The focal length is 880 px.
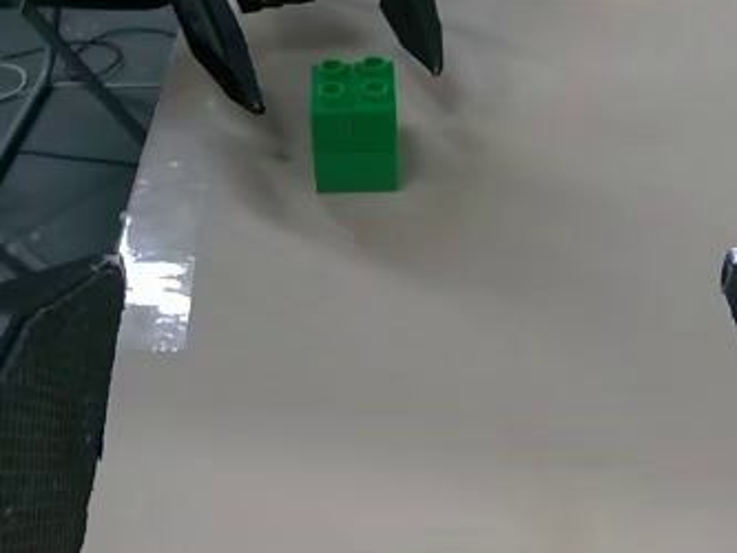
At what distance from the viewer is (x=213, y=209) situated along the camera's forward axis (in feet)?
1.04

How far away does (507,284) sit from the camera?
0.28m

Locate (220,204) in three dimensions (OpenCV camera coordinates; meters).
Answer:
(-0.054, -0.027, 0.318)

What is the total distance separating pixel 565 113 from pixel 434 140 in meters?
0.05

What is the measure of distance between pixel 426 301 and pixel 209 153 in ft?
0.38

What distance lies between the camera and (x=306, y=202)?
31.7 centimetres

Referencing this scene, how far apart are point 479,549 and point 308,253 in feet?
0.38

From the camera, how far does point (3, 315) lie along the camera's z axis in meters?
0.07

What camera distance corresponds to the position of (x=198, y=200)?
320 millimetres

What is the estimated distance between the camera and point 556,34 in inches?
15.17

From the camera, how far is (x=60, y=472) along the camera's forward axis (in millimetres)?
79

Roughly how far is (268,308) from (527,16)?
0.666 feet

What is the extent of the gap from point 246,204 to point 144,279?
0.05 m

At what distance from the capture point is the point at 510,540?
8.84 inches

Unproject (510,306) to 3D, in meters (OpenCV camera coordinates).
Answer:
(0.044, 0.009, 0.277)

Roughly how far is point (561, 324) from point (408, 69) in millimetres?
150

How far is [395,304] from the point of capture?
0.919 ft

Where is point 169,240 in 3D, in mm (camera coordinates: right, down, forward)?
(-70, -13, 306)
